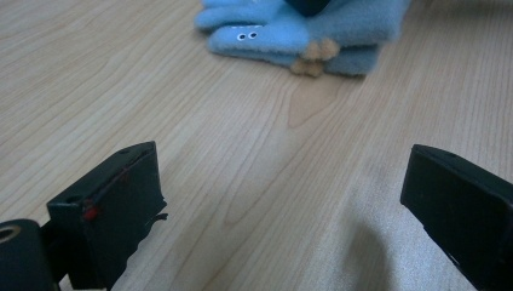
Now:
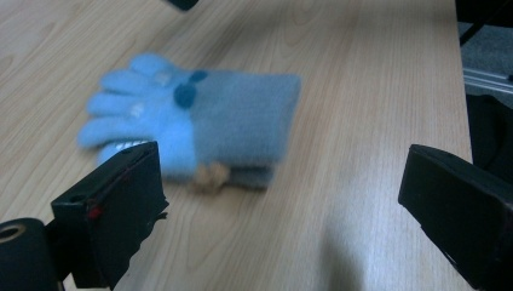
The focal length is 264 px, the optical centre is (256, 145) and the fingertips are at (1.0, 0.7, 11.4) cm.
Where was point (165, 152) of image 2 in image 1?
[277, 33]
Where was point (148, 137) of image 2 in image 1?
[262, 21]
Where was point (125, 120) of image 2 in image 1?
[242, 5]
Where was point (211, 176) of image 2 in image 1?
[321, 50]
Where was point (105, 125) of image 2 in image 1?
[223, 10]
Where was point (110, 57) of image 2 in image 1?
out of view
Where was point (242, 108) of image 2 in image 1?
out of view
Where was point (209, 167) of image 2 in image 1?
[321, 42]
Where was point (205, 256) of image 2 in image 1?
[304, 120]
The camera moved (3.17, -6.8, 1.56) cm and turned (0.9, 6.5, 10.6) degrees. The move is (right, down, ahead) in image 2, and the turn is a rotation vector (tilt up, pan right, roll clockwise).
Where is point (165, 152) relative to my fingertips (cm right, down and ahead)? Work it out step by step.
Same point in image 1: (277, 33)
Lens distortion: small
Without the rotation = (277, 33) rotated by (-0.9, -6.5, -10.6) degrees = (227, 38)
Disparity in y = 38 - 152 = -114 px
Pixels from centre = 38 - 145 = -107 px
Depth = (focal length * move down - pixels from centre * move ahead) / disparity = (264 * (-6.8) - (-107) * 1.56) / (-114) = (-1795.2 - (-166.92)) / (-114) = -1628.28 / (-114) = 14.3 cm
Right of the camera = (x - centre x) * depth / focal length = (165 - 256) * 14.3 / 264 = -4.9 cm
Down from the camera = (y - centre y) * depth / focal length = (152 - 145) * 14.3 / 264 = 0.4 cm
From the fingertips = (right, down, depth) - fingertips = (-4.9, 0.4, 14.3) - (1.0, 0.7, 11.4) = (-5.9, -0.3, 2.9) cm
Is that point where the fingertips would close? no
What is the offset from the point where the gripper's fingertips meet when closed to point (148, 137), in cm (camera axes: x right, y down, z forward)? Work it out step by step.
Same point in image 1: (262, 21)
Lens distortion: small
Without the rotation = (262, 21) rotated by (-0.9, -6.5, -10.6) degrees = (210, 29)
Disparity in y = 29 - 137 = -108 px
Pixels from centre = 29 - 145 = -116 px
Depth = (focal length * move down - pixels from centre * move ahead) / disparity = (264 * (-6.8) - (-116) * 1.56) / (-108) = (-1795.2 - (-180.96)) / (-108) = -1614.24 / (-108) = 14.9 cm
Right of the camera = (x - centre x) * depth / focal length = (148 - 256) * 14.9 / 264 = -6.1 cm
Down from the camera = (y - centre y) * depth / focal length = (137 - 145) * 14.9 / 264 = -0.5 cm
From the fingertips = (right, down, depth) - fingertips = (-6.1, -0.5, 14.9) - (1.0, 0.7, 11.4) = (-7.1, -1.2, 3.5) cm
Is that point where the fingertips would close? no
